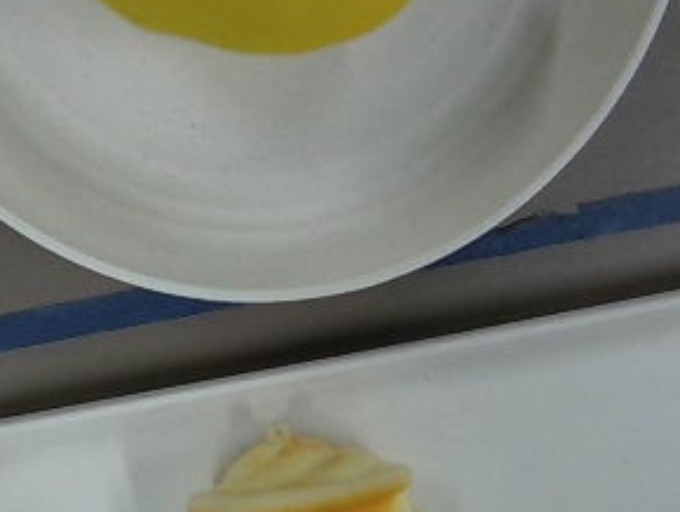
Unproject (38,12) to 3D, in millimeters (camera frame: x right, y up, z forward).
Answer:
(-72, 58, 262)

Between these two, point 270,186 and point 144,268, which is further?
point 270,186

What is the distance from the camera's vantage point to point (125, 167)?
271mm

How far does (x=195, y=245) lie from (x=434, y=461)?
0.309 feet

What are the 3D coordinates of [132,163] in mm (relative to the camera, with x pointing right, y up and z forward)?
(-52, 23, 272)

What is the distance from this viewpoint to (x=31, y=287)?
279 mm

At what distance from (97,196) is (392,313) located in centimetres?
8.6

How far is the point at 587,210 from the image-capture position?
300 millimetres

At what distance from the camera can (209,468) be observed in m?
0.295

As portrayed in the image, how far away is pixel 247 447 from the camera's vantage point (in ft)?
0.970

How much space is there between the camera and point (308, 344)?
29.5cm

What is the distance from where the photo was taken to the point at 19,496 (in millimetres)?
287

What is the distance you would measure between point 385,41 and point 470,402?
0.100 metres

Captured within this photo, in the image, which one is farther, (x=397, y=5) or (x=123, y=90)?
(x=123, y=90)

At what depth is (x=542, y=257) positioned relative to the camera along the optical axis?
0.988 ft

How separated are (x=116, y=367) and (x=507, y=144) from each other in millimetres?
116

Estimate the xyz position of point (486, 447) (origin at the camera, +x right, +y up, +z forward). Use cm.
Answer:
(4.1, -5.4, 30.7)

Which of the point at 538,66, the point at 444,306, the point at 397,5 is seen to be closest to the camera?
the point at 397,5

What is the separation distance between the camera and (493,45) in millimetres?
281

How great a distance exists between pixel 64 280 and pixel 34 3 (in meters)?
0.069

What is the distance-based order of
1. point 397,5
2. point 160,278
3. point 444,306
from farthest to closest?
point 444,306 > point 160,278 > point 397,5

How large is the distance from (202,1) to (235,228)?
72mm

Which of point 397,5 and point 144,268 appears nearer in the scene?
point 397,5
